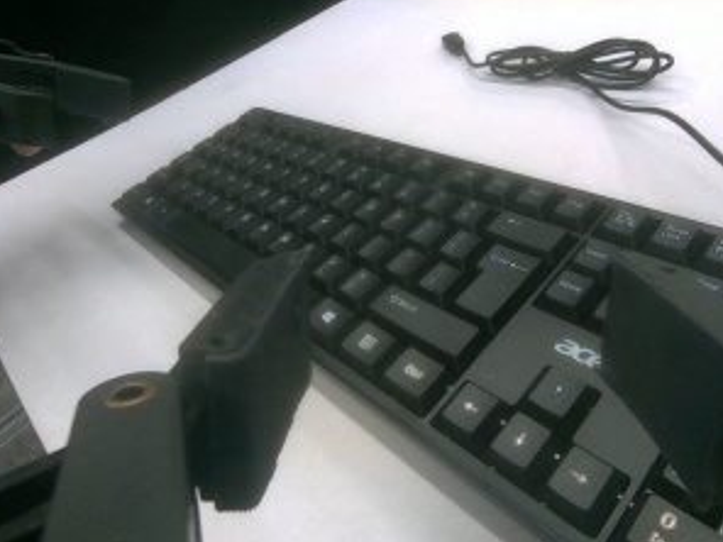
Measured across, the Shift key near (x=433, y=328) comes to 1.5 centimeters.
The depth of the Shift key near (x=433, y=328) is 19.3 centimeters.
